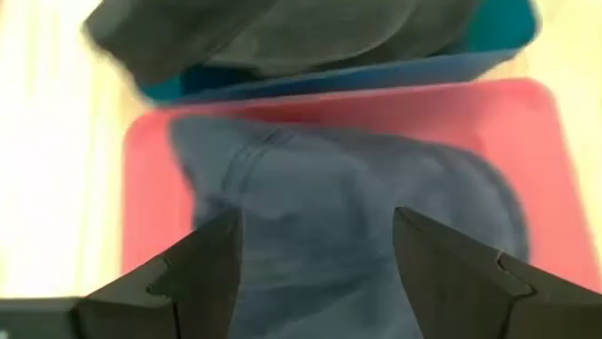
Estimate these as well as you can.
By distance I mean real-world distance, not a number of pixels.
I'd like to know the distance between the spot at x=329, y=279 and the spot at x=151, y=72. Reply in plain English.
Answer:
Measured point to point, the spot at x=329, y=279 and the spot at x=151, y=72 are 16cm apart.
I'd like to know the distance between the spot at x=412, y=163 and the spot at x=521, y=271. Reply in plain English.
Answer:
Measured point to point, the spot at x=412, y=163 and the spot at x=521, y=271 are 16cm apart.
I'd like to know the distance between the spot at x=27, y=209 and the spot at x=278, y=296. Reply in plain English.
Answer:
Measured point to point, the spot at x=27, y=209 and the spot at x=278, y=296 are 24cm apart.
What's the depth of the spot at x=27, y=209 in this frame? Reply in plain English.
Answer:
The depth of the spot at x=27, y=209 is 30cm.
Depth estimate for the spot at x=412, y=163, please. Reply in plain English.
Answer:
The spot at x=412, y=163 appears at a camera distance of 22cm.
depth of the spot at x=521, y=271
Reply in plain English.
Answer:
Measured from the camera, the spot at x=521, y=271 is 7cm away.
